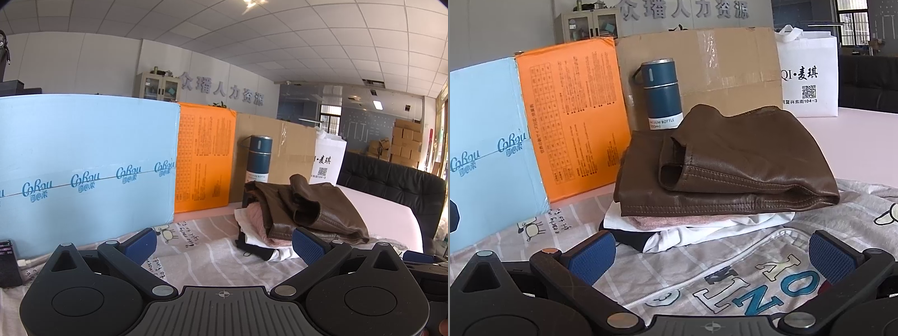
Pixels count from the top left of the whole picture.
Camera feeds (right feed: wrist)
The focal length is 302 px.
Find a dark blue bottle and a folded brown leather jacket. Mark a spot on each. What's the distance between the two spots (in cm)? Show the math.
Dark blue bottle: pixel (662, 94), depth ≈ 52.9 cm
Folded brown leather jacket: pixel (732, 167), depth ≈ 29.4 cm
Difference in the image plane ≈ 16.5 cm
Depth difference = 52.9 − 29.4 = 23.5 cm
Distance = √(difference in the image plane² + depth difference²) = √(16.5² + 23.5²) = 28.7 cm
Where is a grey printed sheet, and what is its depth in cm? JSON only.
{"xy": [761, 280], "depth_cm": 26.6}
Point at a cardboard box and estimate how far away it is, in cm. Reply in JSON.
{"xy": [704, 66], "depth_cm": 64.2}
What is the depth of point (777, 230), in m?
0.339
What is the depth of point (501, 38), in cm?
293.9
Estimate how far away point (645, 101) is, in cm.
58.1
